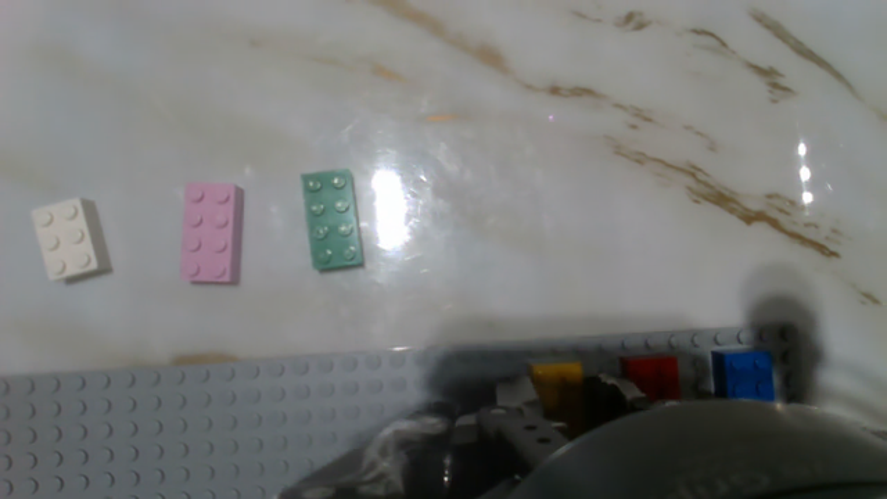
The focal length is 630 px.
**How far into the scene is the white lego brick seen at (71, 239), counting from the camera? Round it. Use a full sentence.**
From the lens, the white lego brick seen at (71, 239) is about 8 inches away.

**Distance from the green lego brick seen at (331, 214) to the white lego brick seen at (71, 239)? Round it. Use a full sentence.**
Between the white lego brick seen at (71, 239) and the green lego brick seen at (331, 214), the distance is 3 inches.

